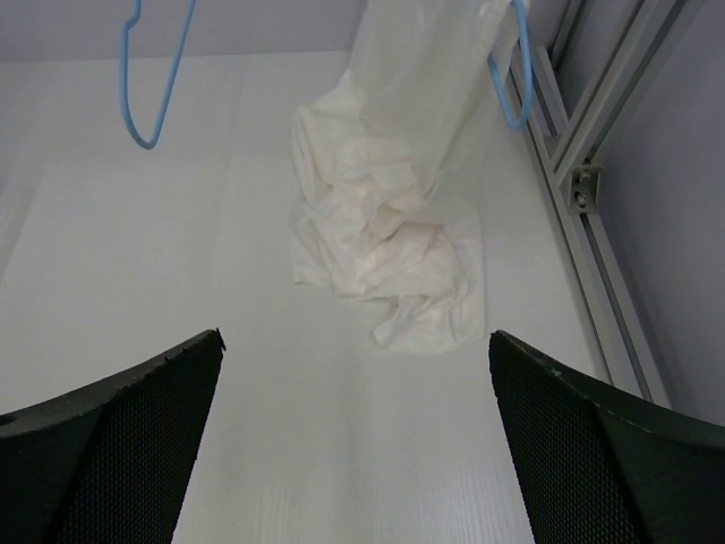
distance camera the spot at (569, 84)
Use cm. Round it.
=> About 68 centimetres
what is distance of the spot at (377, 44) to the camera
Use cm. Round it.
=> About 53 centimetres
What is the distance between the camera and the spot at (425, 51)? Use cm. Round it.
=> About 34 centimetres
What is the depth value of the spot at (526, 136)? Use cm. Round it.
=> About 61 centimetres
If I drew a straight line from the spot at (425, 51) to the spot at (367, 58), how long would it be? Use cm. Round it.
=> About 25 centimetres
Tell me how far into the scene the spot at (367, 58) sits, measured from the camera. Use cm. Round it.
=> About 56 centimetres
